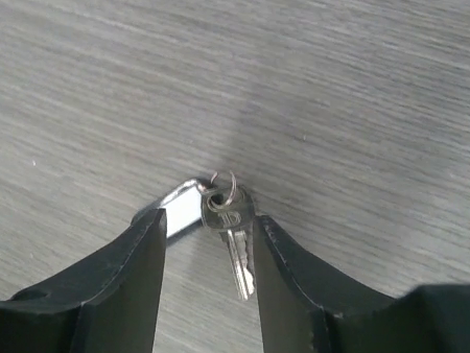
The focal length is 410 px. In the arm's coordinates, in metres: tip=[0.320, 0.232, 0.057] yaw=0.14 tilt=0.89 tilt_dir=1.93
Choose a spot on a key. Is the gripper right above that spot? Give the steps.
Key: pixel (228, 217)
Where the gripper would land: (229, 214)
Gap right in the picture ≈ -0.001 m
Gap up in the picture ≈ -0.002 m
Picture right, in the arm's axes = (cos(yaw), sin(yaw)) = (cos(0.14), sin(0.14)) = (0.990, 0.140)
Picture up, in the arm's axes = (-sin(yaw), cos(yaw)) = (-0.140, 0.990)
Move = gap right × picture right + gap up × picture up = -0.001 × (0.990, 0.140) + (-0.002) × (-0.140, 0.990) = (-0.001, -0.002) m
Target = tip + move = (0.320, 0.232) + (-0.001, -0.002) = (0.319, 0.230) m
Distance to move = √((-0.001)² + (-0.002)²) = 0.002 m
Lined up (within 0.02 m)? 0.002 < 0.02, so yes
